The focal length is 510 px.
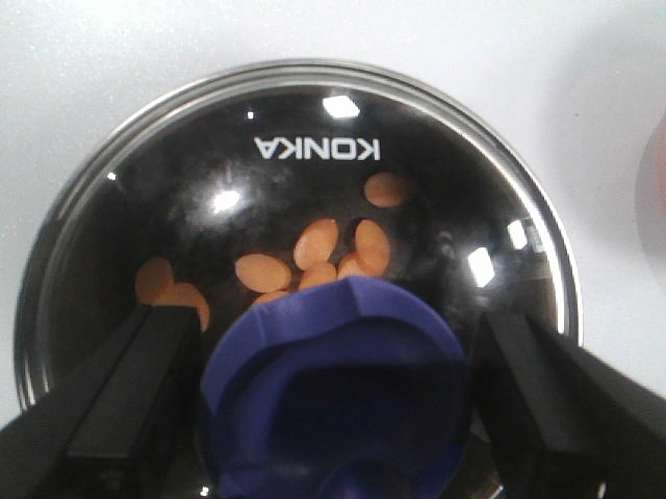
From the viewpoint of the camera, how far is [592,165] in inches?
10.44

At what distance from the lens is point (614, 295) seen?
0.890 ft

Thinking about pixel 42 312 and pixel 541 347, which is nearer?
pixel 541 347

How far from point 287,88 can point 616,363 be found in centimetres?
23.1

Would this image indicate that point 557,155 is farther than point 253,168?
Yes

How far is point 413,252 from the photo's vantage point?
0.809 ft

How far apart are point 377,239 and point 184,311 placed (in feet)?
0.508

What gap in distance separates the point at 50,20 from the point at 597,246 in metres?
0.286

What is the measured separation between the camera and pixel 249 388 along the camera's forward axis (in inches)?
3.62

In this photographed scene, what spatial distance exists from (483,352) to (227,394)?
49mm

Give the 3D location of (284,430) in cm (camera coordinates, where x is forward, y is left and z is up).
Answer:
(9.2, 0.9, -3.7)

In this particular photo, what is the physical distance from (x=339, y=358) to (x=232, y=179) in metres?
0.156

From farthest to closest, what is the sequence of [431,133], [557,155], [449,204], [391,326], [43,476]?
[557,155]
[449,204]
[431,133]
[391,326]
[43,476]

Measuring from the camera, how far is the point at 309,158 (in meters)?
0.238

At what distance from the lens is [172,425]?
0.087 m

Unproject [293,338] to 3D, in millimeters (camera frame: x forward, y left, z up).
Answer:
(91, 7, -20)

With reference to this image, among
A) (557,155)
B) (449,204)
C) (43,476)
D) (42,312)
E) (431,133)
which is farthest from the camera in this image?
(557,155)

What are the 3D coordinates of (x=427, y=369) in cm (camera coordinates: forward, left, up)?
(9.4, -1.7, -2.6)

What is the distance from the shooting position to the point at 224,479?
0.094 m

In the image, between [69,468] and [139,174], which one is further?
[139,174]

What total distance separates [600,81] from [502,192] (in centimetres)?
13.5

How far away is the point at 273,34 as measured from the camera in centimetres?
23.7

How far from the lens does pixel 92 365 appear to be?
0.083m
